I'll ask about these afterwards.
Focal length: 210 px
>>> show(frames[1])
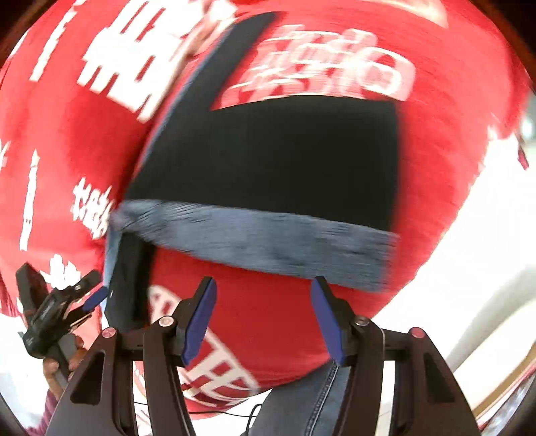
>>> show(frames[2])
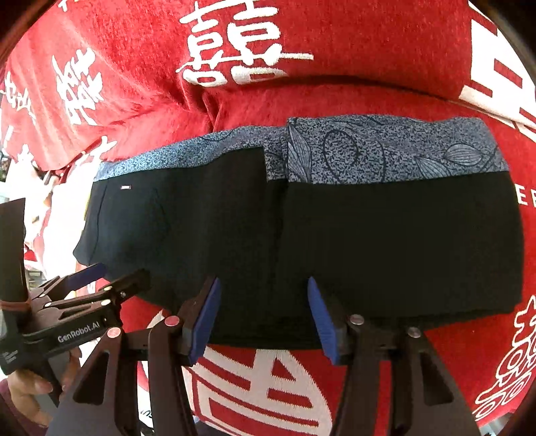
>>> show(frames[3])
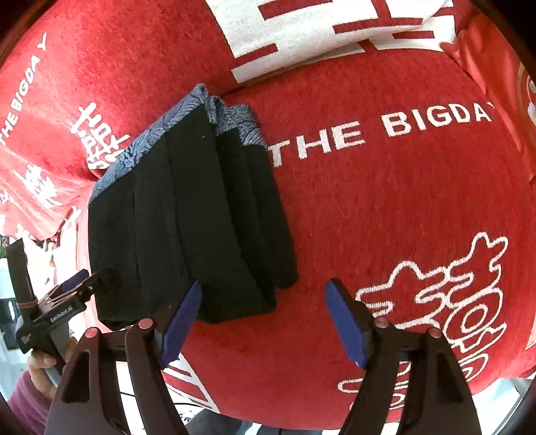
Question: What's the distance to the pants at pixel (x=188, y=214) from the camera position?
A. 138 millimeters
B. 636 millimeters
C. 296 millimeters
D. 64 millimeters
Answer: A. 138 millimeters

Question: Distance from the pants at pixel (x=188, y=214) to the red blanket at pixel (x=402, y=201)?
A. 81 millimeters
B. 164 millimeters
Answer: B. 164 millimeters

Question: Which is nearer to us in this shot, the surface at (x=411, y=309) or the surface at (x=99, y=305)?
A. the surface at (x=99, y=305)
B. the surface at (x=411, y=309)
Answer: B. the surface at (x=411, y=309)

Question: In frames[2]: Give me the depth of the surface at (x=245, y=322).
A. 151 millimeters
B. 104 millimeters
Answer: A. 151 millimeters

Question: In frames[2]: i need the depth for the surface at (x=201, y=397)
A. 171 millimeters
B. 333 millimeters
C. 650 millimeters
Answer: A. 171 millimeters

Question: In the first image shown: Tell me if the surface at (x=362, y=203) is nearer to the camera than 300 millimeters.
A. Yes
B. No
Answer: A. Yes

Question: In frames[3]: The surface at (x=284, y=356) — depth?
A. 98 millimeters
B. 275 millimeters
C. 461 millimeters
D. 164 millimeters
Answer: D. 164 millimeters

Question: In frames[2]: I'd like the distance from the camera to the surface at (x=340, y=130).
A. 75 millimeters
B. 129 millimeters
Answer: B. 129 millimeters

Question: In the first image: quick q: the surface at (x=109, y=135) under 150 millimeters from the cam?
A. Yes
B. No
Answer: B. No

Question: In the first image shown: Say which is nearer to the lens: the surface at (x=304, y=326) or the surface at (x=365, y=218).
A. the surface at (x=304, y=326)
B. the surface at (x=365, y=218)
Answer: B. the surface at (x=365, y=218)

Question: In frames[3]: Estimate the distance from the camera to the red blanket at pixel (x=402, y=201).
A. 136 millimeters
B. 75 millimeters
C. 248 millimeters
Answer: A. 136 millimeters

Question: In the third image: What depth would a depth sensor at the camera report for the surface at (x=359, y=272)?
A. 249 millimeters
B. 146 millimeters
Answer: B. 146 millimeters

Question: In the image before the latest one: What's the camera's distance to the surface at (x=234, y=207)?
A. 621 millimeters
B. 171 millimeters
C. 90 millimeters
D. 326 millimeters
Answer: B. 171 millimeters

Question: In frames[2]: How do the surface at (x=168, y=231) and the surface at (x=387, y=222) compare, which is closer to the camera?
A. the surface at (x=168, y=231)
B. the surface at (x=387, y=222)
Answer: B. the surface at (x=387, y=222)

